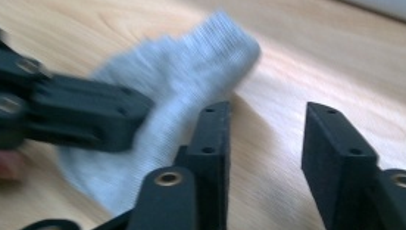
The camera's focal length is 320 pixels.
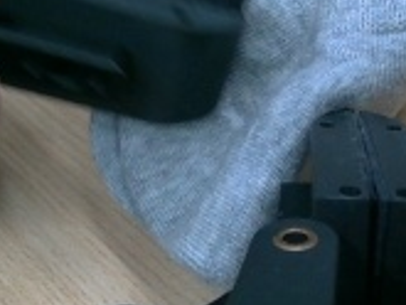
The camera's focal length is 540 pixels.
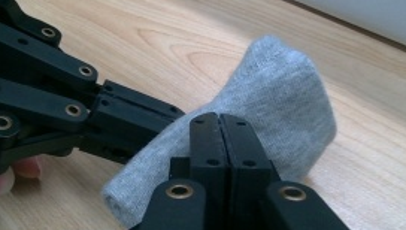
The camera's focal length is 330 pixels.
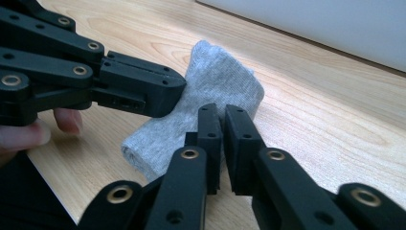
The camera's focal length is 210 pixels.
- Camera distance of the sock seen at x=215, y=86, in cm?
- 9.3 centimetres
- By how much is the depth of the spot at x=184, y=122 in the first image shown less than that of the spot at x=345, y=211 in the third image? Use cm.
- 2.1 centimetres
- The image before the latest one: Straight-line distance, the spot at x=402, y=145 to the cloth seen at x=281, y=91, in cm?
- 8.4 centimetres
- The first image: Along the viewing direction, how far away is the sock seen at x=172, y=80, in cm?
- 11.3 centimetres
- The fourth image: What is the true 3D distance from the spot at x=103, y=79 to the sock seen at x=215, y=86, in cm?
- 5.2 centimetres
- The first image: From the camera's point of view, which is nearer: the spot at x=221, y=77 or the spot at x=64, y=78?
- the spot at x=221, y=77
